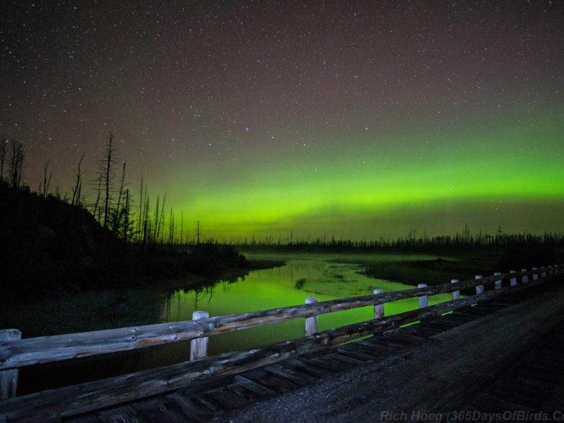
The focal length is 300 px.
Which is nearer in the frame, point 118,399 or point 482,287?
point 118,399

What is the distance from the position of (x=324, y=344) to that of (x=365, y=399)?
1993mm

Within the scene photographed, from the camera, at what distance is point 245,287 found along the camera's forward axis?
3165 cm

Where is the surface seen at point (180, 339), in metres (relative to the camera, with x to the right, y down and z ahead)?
(-1.45, 1.83, 4.26)

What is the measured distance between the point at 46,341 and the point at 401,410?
13.9ft

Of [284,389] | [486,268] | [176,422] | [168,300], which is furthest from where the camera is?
[486,268]

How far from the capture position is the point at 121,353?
1109 centimetres

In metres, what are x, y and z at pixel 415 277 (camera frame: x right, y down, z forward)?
(17.28, 8.66, 40.03)

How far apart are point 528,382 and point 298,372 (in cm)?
342

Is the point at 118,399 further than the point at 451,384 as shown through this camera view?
No

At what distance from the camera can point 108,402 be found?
11.6 feet

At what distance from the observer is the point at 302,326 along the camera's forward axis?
51.8 ft

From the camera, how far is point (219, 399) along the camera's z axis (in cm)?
411

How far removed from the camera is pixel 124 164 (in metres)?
50.2

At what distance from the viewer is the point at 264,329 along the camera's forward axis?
15.0 metres

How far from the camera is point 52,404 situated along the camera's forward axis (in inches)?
125

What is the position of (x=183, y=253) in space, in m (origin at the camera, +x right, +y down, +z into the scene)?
(-15.42, 6.68, 46.73)

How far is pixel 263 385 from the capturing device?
180 inches

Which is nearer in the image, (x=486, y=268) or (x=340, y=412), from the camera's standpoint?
(x=340, y=412)

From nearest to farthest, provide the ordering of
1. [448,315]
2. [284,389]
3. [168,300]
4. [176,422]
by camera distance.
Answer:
[176,422]
[284,389]
[448,315]
[168,300]

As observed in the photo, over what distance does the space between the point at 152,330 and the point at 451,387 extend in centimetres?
434

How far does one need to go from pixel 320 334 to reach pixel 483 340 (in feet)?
12.9

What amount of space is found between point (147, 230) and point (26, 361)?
68632 millimetres
